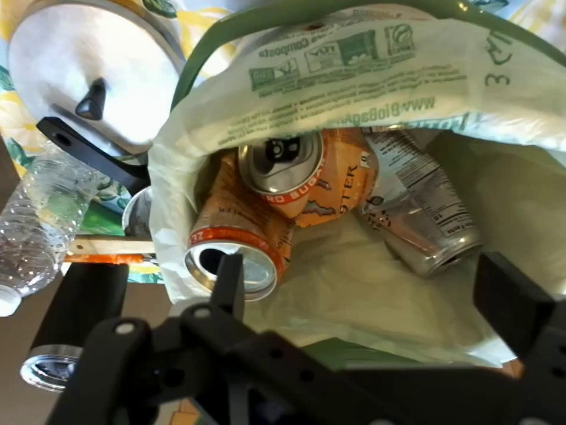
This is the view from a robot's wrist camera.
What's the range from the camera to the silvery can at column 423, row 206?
Approx. 13.7 inches
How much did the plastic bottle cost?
I can't tell the bottle's price from a photo.
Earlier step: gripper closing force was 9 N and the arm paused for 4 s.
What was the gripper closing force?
The gripper closing force was 9 N.
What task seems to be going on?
The gripper seems to be putting items into or taking them out of a lined bin.
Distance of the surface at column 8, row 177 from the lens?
Approx. 57.0 inches
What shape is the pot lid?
Round and flat
